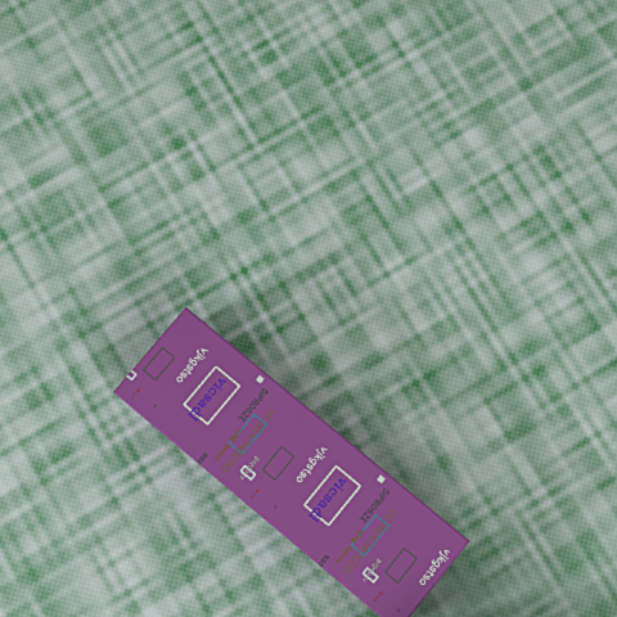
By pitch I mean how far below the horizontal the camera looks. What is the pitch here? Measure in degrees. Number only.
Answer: 80
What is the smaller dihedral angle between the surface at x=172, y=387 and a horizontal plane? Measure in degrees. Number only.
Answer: 0
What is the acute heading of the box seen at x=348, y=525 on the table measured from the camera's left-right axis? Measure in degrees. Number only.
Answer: 40
